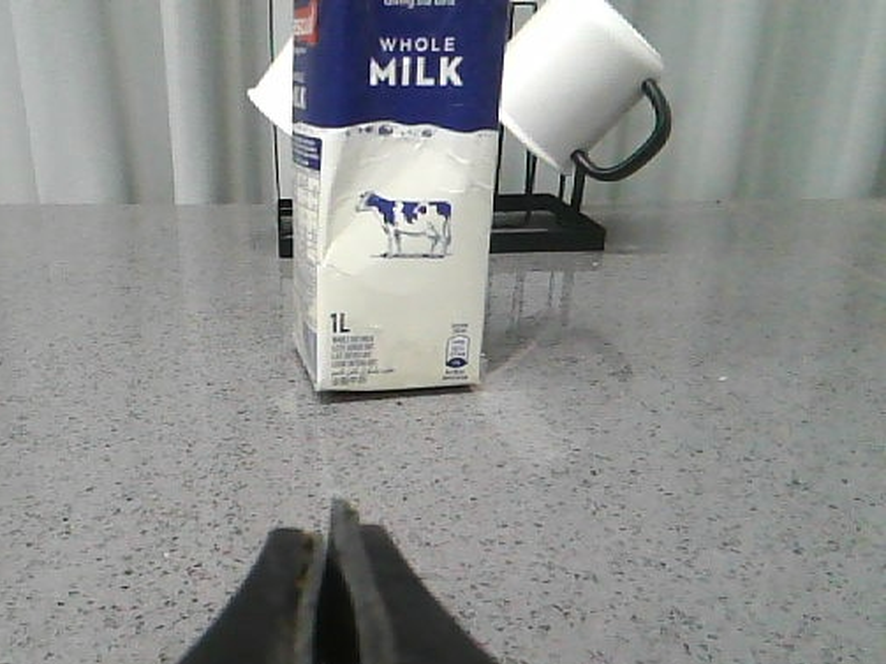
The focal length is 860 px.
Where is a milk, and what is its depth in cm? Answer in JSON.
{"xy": [395, 141], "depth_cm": 33.1}
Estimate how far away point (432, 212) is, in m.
0.340
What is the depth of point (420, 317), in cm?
35.6
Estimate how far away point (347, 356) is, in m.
0.358
